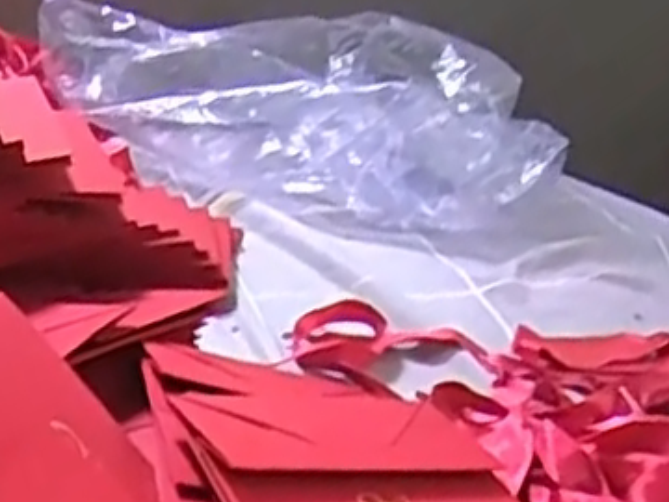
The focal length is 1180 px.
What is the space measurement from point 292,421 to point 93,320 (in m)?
0.147

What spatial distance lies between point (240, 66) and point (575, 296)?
361 mm

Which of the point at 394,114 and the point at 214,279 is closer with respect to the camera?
the point at 214,279

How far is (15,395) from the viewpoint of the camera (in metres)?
0.431

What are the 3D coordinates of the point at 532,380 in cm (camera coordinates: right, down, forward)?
(11.6, 7.6, 70.2)

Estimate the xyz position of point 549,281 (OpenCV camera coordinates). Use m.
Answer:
(0.150, 0.021, 0.837)

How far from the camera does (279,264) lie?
873 mm

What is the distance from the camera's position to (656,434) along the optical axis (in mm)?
602

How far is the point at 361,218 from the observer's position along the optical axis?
946 mm

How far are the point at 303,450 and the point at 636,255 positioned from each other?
45.7cm

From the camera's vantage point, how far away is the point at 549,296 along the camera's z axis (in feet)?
2.694

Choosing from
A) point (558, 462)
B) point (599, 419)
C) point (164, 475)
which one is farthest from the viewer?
point (599, 419)

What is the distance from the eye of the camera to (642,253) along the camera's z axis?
893mm

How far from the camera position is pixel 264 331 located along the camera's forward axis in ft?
2.466

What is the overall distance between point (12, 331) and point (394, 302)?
337 mm

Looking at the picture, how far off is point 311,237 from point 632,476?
39.1 centimetres

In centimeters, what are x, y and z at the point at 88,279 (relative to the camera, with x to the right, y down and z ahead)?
(-15.5, 1.8, 73.5)

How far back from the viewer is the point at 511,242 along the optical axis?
2.972 feet

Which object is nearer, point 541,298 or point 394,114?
point 541,298

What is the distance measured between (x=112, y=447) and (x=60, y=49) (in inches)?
23.52

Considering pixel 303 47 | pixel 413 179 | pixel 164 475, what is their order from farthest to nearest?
pixel 303 47 → pixel 413 179 → pixel 164 475

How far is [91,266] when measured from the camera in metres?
0.724

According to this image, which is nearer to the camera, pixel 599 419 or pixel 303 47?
pixel 599 419
